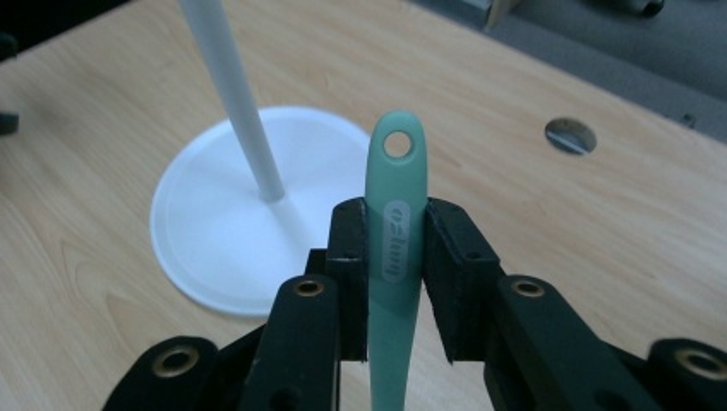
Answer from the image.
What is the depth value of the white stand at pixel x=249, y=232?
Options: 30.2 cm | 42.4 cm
30.2 cm
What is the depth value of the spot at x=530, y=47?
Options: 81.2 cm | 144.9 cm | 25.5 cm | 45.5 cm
144.9 cm
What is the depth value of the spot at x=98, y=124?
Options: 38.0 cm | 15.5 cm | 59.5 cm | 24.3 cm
38.0 cm
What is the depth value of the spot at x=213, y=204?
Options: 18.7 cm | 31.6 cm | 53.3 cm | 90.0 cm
31.6 cm
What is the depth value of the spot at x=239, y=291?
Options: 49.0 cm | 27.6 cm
27.6 cm
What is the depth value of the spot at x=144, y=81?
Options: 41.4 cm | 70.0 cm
41.4 cm
